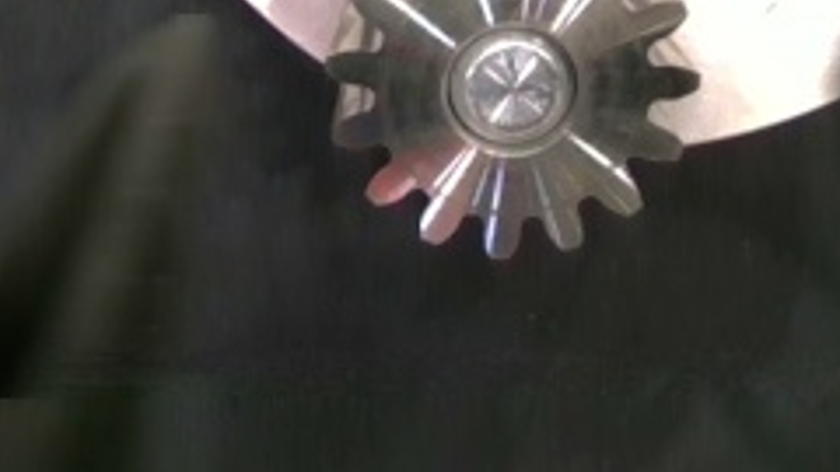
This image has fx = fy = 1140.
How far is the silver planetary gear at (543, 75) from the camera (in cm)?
12.3
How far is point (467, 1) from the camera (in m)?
0.118
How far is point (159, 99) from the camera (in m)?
0.111
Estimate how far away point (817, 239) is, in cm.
17.1
